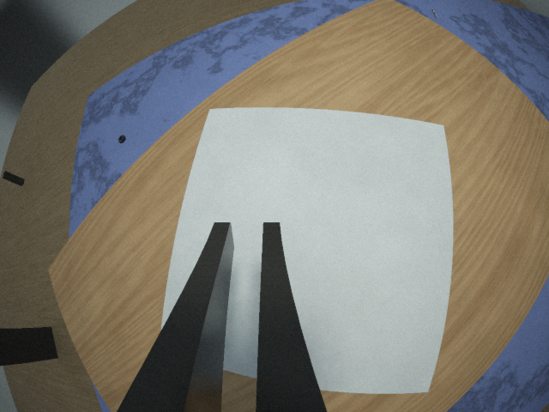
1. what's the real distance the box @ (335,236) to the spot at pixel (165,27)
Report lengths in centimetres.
~289.0 cm
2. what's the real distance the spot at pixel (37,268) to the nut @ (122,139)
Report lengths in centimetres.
~242.4 cm
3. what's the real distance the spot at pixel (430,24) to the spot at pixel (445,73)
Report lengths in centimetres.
~11.5 cm
